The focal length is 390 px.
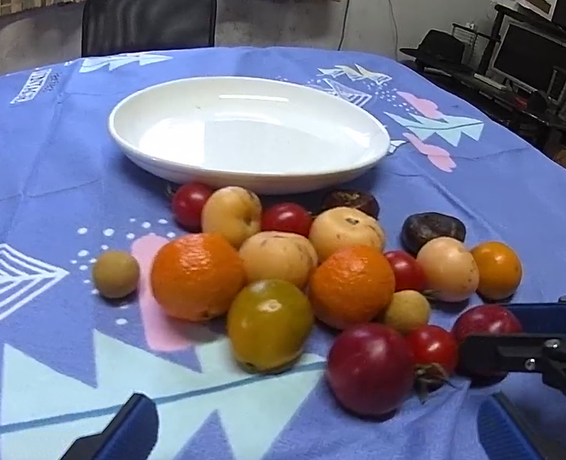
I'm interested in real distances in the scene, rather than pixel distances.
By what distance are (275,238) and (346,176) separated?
10.2cm

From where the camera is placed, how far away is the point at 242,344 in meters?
0.165

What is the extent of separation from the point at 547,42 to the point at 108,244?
1.900 m

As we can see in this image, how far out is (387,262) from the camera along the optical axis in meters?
0.198

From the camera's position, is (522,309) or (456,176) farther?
(456,176)

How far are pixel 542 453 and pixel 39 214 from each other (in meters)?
0.309

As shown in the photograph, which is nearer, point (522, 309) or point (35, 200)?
point (522, 309)

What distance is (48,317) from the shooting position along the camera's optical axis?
0.592ft

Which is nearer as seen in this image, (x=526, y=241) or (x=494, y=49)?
(x=526, y=241)

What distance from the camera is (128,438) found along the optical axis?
0.086 meters

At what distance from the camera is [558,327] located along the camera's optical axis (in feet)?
0.561

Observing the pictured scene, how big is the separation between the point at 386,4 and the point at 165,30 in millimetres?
977

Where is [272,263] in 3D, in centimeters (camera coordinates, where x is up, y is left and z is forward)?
(-1.6, 0.5, 19.5)

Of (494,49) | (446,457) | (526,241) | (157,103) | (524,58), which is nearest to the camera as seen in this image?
(446,457)

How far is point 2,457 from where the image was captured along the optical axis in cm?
11.3

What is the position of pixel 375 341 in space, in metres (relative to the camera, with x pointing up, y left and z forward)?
(-0.046, -0.038, 0.155)

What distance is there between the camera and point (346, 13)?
57.96 inches

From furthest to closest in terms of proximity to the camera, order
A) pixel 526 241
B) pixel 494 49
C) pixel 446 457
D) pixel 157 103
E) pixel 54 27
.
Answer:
pixel 494 49 → pixel 54 27 → pixel 157 103 → pixel 526 241 → pixel 446 457

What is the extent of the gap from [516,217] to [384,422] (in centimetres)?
27.3

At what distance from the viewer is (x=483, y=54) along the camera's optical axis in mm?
1658

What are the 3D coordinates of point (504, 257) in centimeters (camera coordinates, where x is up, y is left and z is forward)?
(-1.4, -14.3, 22.5)

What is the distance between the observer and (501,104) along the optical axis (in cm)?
124.6

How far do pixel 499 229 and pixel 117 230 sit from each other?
30.5 centimetres
